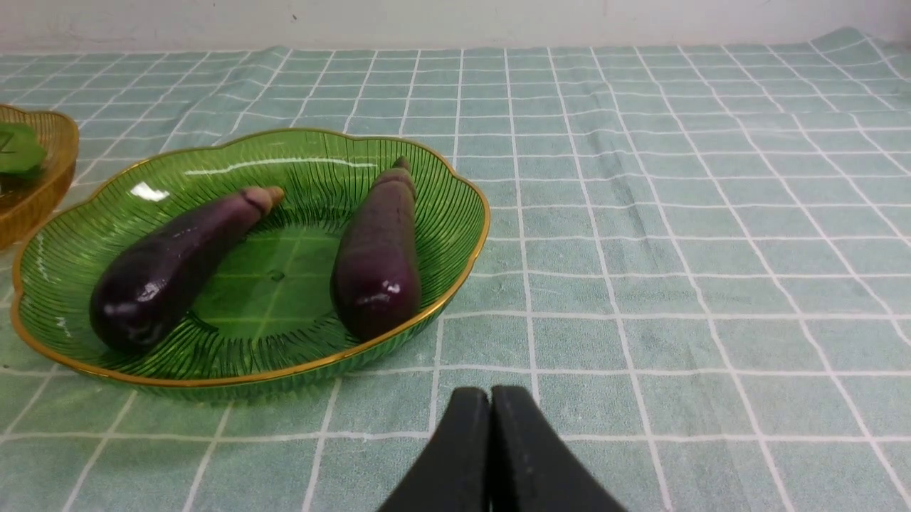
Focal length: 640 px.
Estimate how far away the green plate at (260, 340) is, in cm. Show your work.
True span: about 23.7 cm
Edge pixels: (12, 318), (489, 215)
Span in the image = sqrt((489 - 12)^2 + (318 - 215)^2) = 488 px
Distance = focal length * true span / span in the image = 640 * 23.7 / 488 = 31.1 cm
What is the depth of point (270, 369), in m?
0.318
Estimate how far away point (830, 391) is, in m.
0.303
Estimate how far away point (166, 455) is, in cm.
27.8
